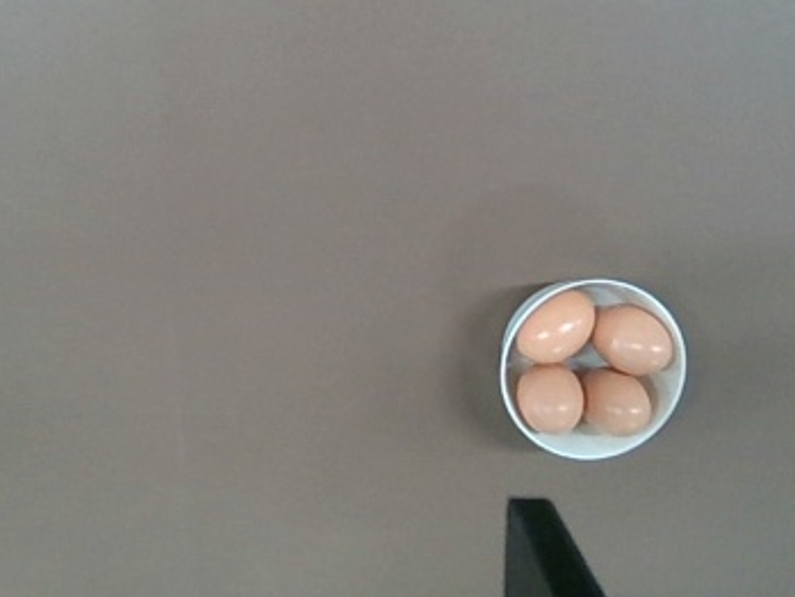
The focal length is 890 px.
Input: If the camera can't move and both are equally far away, which of the white bowl at pixel [584, 443] or the smooth orange-tan egg at pixel [552, 333] would need a more wide-angle setting to fill the picture?
Output: The white bowl.
Input: Which side of the image centre is crowded by the smooth orange-tan egg at pixel [552, 333], right or left?
Output: Right.
